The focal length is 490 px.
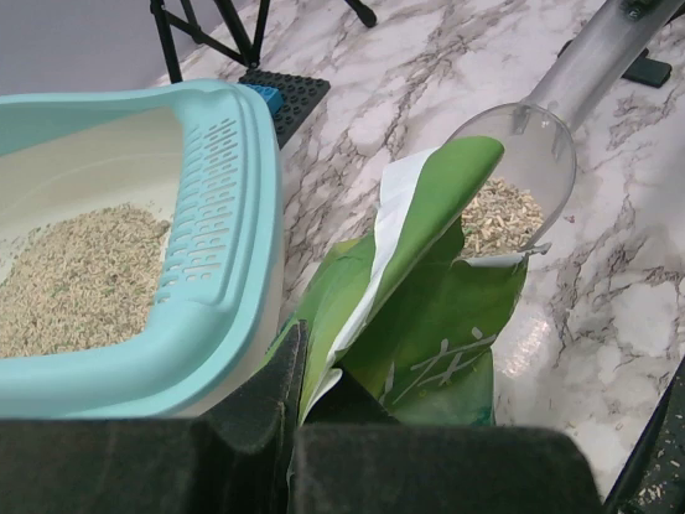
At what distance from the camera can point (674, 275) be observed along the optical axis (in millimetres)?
342

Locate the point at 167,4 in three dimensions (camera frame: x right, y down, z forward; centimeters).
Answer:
(-24.6, -35.5, 68.6)

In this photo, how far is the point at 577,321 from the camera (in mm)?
342

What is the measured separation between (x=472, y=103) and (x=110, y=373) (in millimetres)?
409

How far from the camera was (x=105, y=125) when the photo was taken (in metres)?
0.48

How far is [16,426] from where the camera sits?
0.109 feet

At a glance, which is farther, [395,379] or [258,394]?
[395,379]

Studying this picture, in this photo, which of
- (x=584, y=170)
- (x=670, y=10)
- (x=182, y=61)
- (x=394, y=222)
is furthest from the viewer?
(x=182, y=61)

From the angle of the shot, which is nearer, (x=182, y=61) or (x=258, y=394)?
(x=258, y=394)

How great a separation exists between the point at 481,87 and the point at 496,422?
1.132 feet

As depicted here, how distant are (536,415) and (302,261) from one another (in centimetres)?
22.8

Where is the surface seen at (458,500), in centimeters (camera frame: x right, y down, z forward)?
(0.7, 1.6, 3.0)

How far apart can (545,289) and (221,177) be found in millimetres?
257

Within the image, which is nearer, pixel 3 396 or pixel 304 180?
pixel 3 396

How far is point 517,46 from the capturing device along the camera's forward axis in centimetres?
52.7

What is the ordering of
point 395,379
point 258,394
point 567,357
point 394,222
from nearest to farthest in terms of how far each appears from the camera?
1. point 258,394
2. point 394,222
3. point 395,379
4. point 567,357

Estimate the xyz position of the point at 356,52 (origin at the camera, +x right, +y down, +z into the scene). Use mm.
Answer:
(16, -250, 603)

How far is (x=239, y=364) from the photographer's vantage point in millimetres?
302

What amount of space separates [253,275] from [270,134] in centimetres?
14.0

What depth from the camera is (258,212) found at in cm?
35.3

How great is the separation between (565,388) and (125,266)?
0.41 metres

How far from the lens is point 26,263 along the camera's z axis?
1.760 ft

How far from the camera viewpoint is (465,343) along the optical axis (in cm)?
18.8
